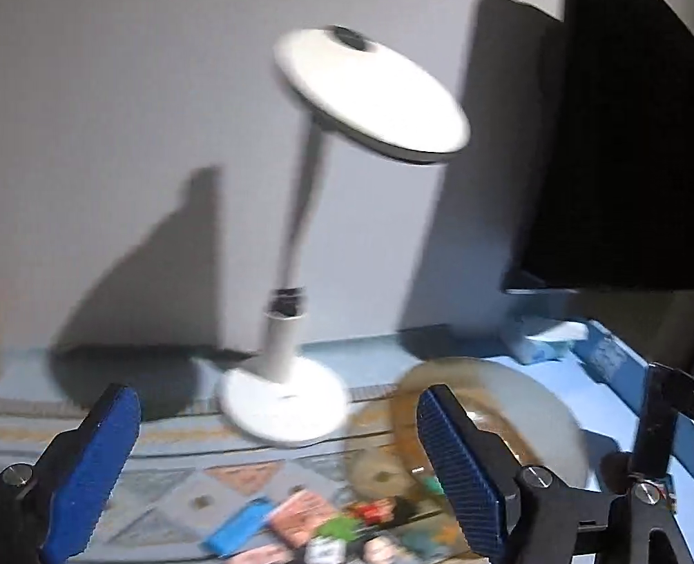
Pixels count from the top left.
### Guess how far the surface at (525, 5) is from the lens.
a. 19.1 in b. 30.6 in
a

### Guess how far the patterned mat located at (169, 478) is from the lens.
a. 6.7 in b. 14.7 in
b

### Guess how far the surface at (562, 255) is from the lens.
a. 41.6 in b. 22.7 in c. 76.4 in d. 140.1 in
b

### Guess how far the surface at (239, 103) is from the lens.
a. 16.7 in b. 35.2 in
a

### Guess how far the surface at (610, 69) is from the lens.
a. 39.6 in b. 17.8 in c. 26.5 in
b

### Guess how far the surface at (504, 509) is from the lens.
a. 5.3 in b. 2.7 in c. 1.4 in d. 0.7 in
b

